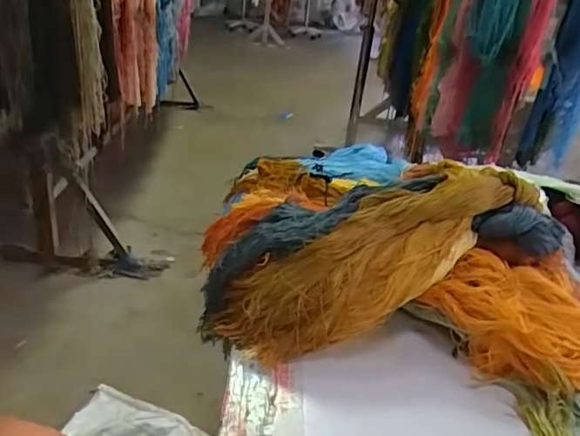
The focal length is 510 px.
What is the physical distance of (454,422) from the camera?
0.533 metres

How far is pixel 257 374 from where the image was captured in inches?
22.05

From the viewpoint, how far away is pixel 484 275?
0.611 metres

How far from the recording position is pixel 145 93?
5.876 ft

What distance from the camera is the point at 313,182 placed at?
84.2 centimetres

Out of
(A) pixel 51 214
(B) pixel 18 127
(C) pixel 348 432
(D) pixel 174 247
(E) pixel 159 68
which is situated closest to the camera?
(C) pixel 348 432

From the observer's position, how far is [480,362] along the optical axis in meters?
0.600

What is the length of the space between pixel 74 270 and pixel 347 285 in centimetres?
129.1

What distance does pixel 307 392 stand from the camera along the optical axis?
0.549 m

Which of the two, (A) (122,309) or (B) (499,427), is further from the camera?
(A) (122,309)

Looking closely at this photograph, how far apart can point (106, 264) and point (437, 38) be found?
1.321 m

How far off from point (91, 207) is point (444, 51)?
4.097ft

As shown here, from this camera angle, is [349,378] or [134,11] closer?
[349,378]

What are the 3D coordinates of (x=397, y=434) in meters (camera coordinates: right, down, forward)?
(0.108, 0.218, 0.515)

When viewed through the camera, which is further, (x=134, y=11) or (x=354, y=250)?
(x=134, y=11)

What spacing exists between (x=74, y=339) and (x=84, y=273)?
0.266 metres

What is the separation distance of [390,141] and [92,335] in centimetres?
196.5

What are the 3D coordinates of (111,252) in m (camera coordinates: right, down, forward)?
(-0.580, 0.112, 1.663)

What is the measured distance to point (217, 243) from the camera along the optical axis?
76.2 cm

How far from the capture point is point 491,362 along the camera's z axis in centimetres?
59.0

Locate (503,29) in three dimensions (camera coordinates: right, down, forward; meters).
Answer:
(0.594, -0.524, 1.420)

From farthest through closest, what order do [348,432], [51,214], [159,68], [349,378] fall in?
[159,68] → [51,214] → [349,378] → [348,432]

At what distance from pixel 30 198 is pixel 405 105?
1.500 m
